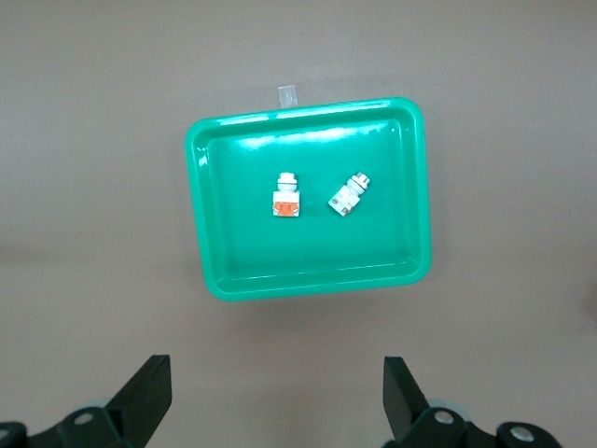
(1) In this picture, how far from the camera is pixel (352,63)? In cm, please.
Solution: 50.6
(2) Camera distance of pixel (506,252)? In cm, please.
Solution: 54.5
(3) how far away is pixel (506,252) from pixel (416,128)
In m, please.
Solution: 0.238
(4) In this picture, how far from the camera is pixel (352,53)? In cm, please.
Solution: 50.3
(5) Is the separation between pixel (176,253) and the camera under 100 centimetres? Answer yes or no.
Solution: Yes
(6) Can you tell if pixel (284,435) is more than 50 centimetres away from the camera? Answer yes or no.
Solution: Yes
